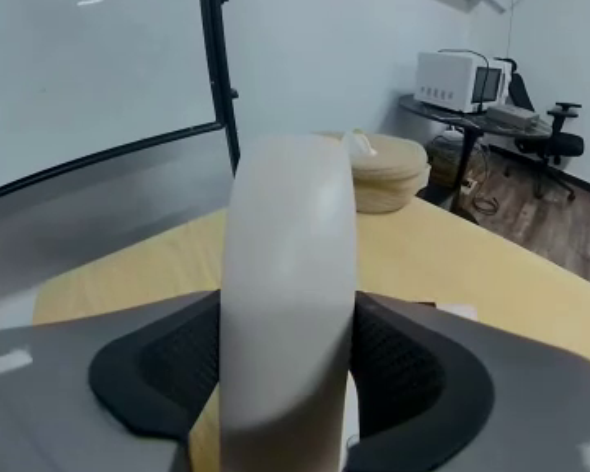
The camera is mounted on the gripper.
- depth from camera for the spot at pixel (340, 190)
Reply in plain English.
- That's 94 mm.
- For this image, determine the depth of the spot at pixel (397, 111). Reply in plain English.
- The depth is 1207 mm.
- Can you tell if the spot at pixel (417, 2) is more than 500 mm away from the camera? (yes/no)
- Yes.
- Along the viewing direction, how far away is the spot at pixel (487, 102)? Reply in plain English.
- 860 mm from the camera.
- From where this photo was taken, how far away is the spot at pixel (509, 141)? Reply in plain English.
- 1738 mm, roughly.
